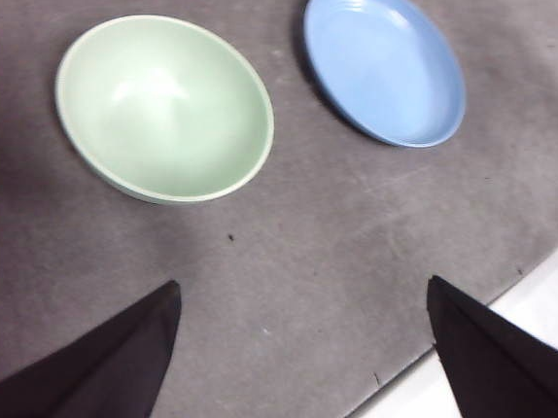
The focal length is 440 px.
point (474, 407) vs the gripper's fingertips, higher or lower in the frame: lower
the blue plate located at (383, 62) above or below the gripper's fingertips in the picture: above
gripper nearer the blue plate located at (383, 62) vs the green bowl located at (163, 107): green bowl
